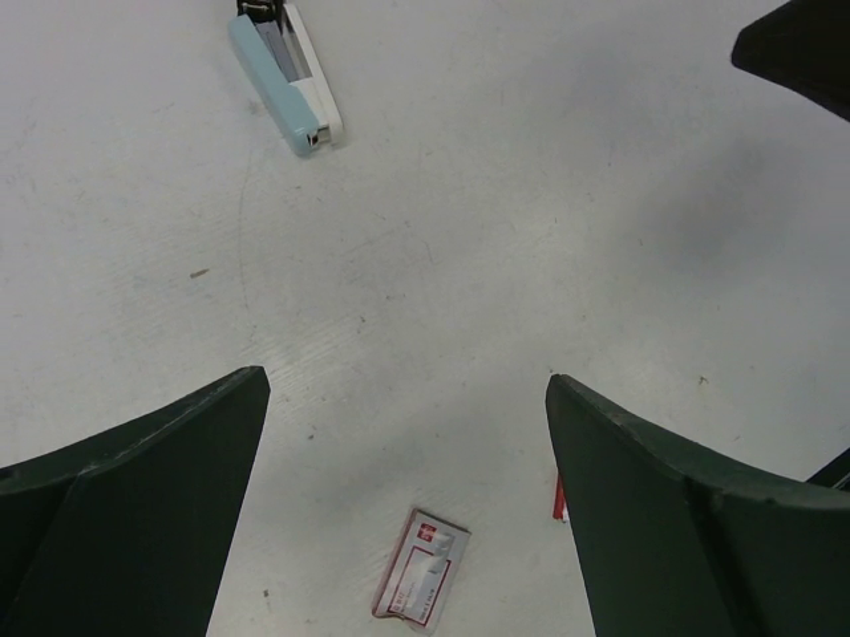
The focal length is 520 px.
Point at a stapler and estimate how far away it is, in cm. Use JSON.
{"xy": [270, 39], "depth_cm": 36.2}
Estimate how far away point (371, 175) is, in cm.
38.1
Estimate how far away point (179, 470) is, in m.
0.10
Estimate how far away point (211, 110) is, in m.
0.37
